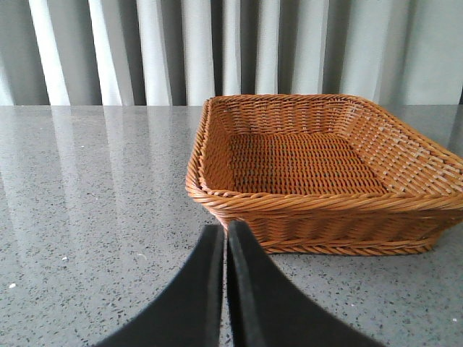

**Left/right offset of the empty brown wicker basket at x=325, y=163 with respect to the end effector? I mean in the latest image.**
Right 12.6 centimetres

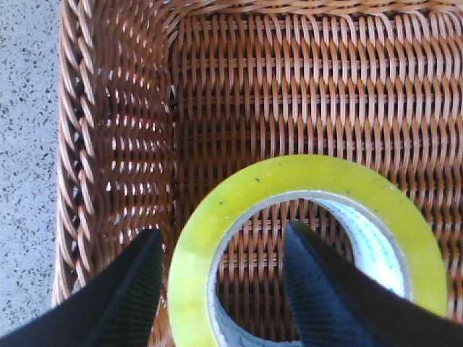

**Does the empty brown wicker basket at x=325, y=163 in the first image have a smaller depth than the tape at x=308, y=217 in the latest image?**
Nope

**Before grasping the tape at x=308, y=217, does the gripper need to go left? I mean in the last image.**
Nope

